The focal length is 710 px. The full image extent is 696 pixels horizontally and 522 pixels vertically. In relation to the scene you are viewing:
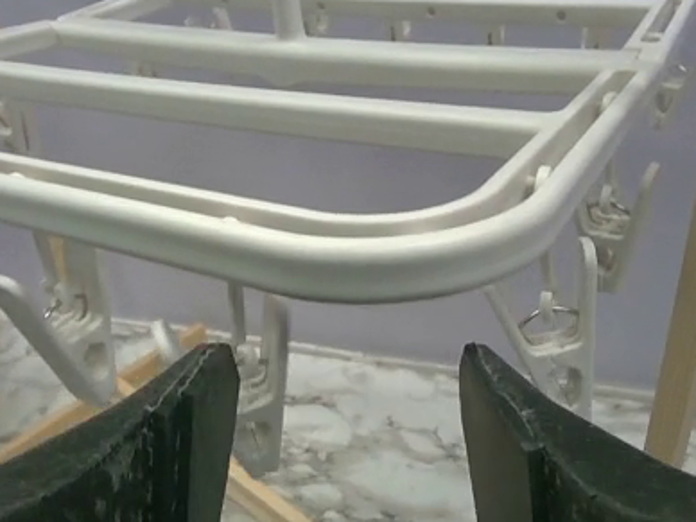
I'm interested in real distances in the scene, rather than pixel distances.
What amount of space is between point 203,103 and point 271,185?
50.3 cm

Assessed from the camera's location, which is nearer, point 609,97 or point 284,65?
point 609,97

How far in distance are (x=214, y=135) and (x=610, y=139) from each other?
607 millimetres

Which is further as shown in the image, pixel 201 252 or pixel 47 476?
pixel 201 252

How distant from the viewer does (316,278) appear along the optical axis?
135 mm

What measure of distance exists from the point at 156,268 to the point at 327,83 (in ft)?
2.03

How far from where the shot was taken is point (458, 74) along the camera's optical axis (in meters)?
0.29

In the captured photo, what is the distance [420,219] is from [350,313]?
691mm

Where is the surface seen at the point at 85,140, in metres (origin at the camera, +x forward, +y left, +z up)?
(0.808, 0.298, 0.137)

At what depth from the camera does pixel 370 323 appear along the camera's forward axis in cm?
82.4

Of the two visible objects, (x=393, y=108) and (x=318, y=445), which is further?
(x=318, y=445)

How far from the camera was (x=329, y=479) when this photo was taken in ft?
2.26

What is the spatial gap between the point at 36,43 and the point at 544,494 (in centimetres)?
38.0

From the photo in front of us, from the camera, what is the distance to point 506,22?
36.5 cm

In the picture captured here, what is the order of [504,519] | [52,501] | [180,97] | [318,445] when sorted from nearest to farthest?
1. [52,501]
2. [504,519]
3. [180,97]
4. [318,445]

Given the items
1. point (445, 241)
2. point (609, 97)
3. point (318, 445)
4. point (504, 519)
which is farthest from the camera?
point (318, 445)

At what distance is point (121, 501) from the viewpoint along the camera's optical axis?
0.08 m

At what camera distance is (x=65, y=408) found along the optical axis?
788mm

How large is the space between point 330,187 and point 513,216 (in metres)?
0.61

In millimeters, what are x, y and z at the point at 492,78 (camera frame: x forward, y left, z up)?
(284, -59, 74)

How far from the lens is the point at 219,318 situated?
2.935 feet

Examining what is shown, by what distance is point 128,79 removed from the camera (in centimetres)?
28.3

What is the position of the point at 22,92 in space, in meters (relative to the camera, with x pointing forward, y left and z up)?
(0.300, 0.137, 0.071)
